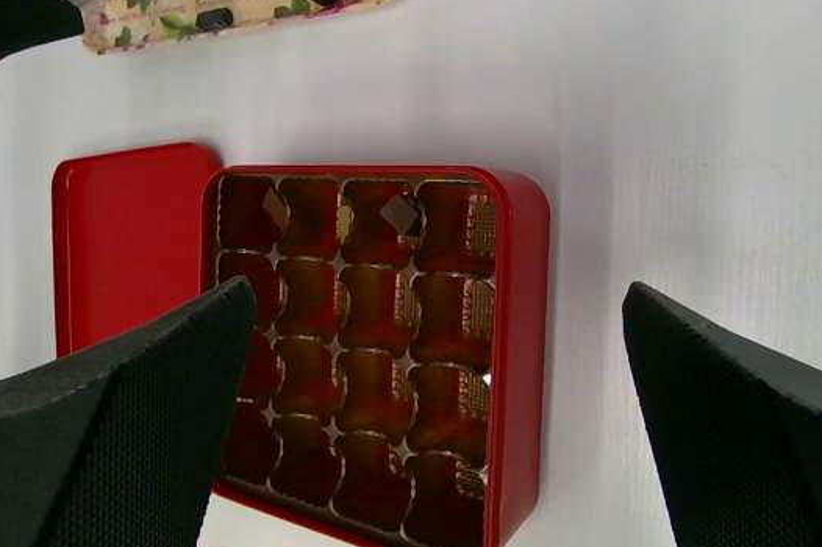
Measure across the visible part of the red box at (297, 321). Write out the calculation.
Actual span ≈ 18.3 cm
Edge pixels: (283, 519), (309, 165)
Span in pixels = √((309 − 283)² + (519 − 165)²) = 355 px
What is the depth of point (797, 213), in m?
0.253
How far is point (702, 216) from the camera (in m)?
0.271
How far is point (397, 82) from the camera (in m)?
0.345
